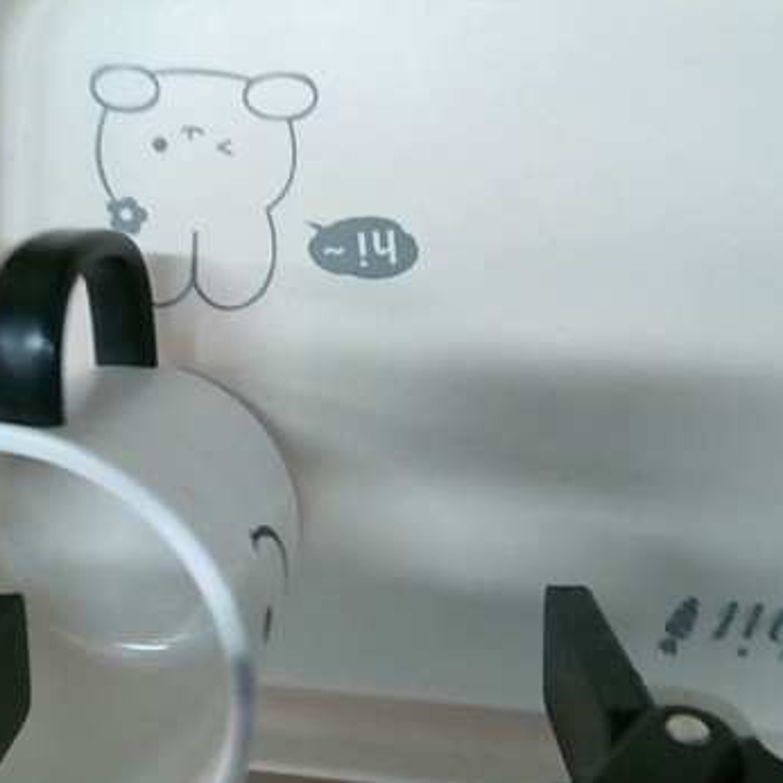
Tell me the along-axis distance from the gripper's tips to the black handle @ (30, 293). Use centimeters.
0.7 cm
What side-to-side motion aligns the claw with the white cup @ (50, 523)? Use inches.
left: 2.8 in
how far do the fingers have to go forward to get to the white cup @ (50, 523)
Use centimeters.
7.5 cm
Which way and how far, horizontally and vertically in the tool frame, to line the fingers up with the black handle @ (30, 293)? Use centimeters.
left: 5.0 cm and up: 5.9 cm
